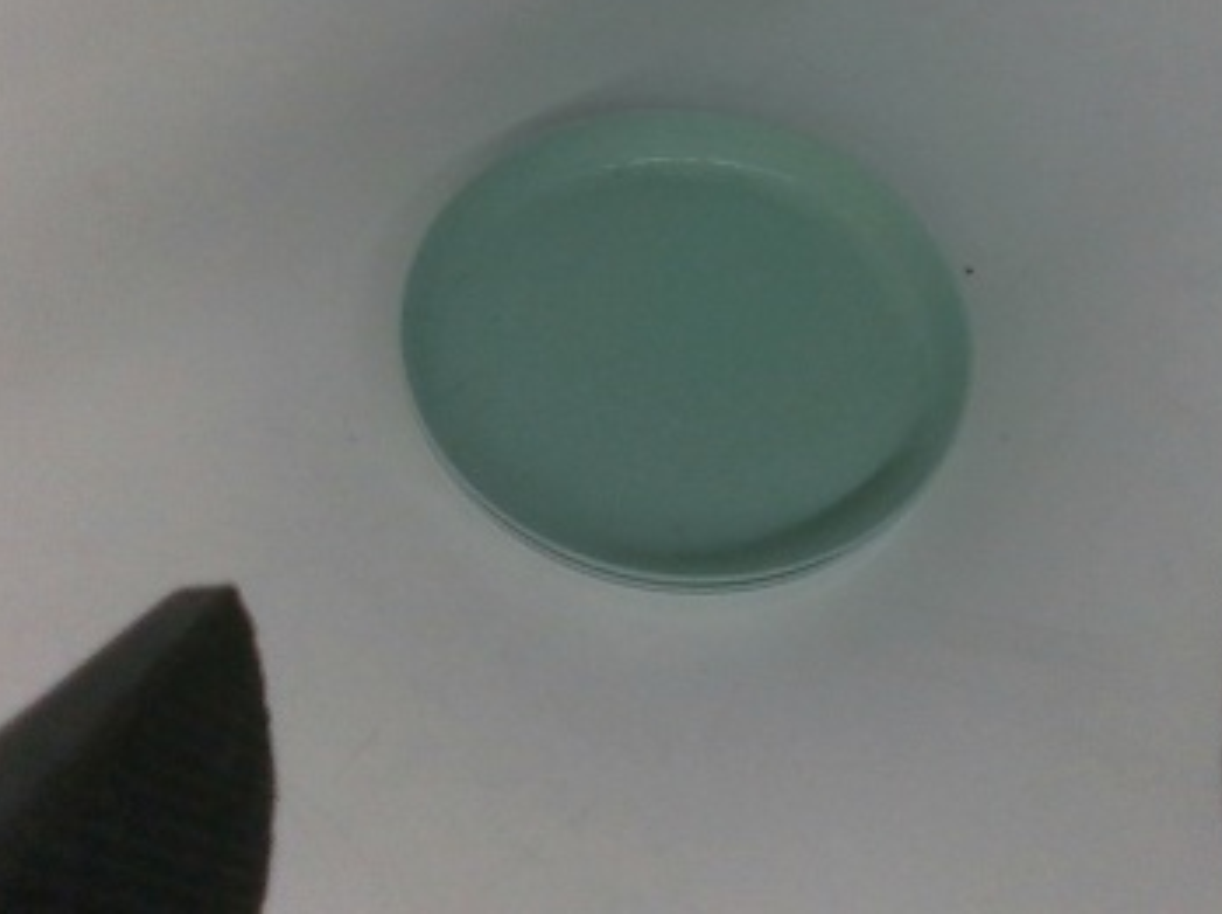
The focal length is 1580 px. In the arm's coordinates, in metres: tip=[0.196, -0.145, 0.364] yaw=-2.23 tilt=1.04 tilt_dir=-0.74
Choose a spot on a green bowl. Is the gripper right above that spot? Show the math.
Green bowl: pixel (691, 337)
Where the gripper would land: below the picture
Gap right in the picture: about 0.030 m
Gap up in the picture: about 0.278 m
Picture right, in the arm's axes = (cos(yaw), sin(yaw)) = (cos(-2.23), sin(-2.23)) = (-0.612, -0.790)
Picture up, in the arm's axes = (-sin(yaw), cos(yaw)) = (0.790, -0.612)
Move = gap right * picture right + gap up * picture up = 0.030 * (-0.612, -0.790) + 0.278 * (0.790, -0.612) = (0.201, -0.194) m
New position = tip + move = (0.196, -0.145) + (0.201, -0.194) = (0.397, -0.339) m
Distance to move = sqrt(0.201^2 + (-0.194)^2) = 0.279 m
Lined up (within 0.02 m)? 0.279 >= 0.02, so no
